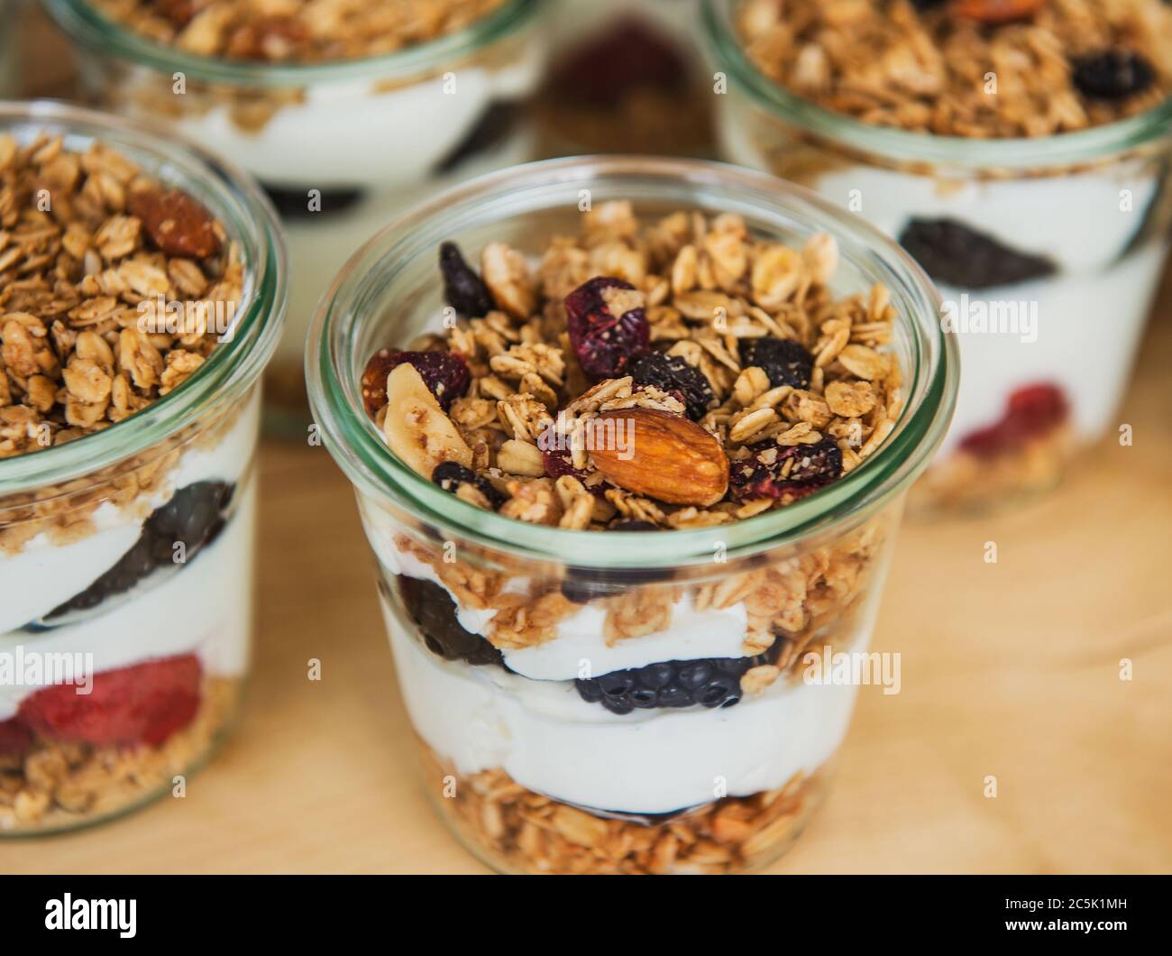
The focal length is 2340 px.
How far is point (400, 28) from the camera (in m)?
0.416
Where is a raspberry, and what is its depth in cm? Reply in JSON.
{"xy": [121, 705], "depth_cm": 36.3}
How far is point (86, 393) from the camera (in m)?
0.342
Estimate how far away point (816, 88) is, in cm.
40.9
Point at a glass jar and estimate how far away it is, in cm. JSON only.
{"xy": [612, 580], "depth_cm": 32.0}
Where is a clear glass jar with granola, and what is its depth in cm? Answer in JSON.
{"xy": [629, 498], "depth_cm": 33.1}
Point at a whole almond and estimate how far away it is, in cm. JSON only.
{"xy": [660, 456], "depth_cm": 33.0}
